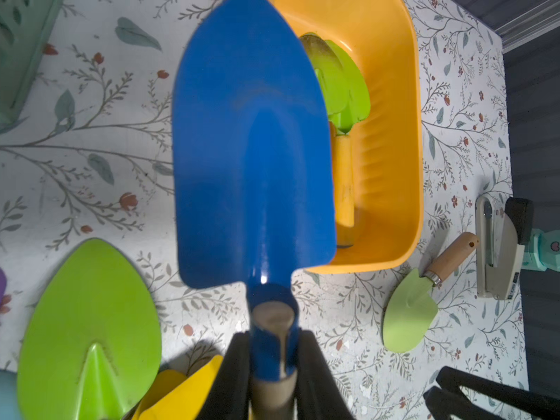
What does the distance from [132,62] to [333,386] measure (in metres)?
0.22

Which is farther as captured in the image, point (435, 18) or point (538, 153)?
point (538, 153)

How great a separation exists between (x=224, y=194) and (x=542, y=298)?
2.292 ft

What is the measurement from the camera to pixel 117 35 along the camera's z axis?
0.550 feet

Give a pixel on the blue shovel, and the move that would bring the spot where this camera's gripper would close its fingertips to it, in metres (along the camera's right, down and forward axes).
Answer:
[253, 146], offset (-0.006, -0.074, 0.000)

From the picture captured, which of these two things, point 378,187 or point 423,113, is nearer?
point 378,187

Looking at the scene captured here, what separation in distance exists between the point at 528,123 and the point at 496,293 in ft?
1.22

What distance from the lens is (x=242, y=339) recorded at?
85mm

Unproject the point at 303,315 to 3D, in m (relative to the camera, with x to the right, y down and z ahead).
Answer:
(0.022, 0.096, 0.231)

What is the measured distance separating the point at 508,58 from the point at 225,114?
2.419 feet

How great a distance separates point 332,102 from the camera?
22.1cm

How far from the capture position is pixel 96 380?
0.13 metres

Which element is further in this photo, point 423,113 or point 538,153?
point 538,153

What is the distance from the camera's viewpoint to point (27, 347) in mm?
124

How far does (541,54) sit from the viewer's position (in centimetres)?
49.8

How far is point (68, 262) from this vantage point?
0.14m

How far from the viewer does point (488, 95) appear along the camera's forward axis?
451 millimetres

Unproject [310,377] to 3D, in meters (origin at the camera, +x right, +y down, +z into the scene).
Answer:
(0.009, 0.045, 0.069)
